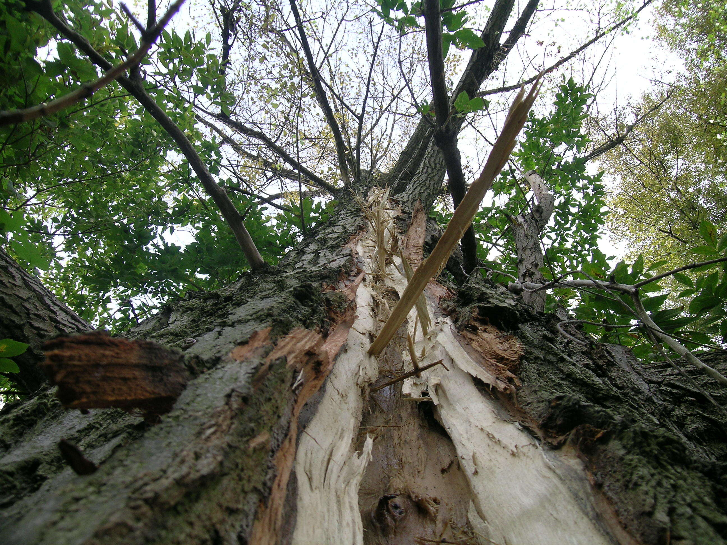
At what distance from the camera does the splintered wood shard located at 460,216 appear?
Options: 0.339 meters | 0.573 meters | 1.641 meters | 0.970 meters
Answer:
0.573 meters
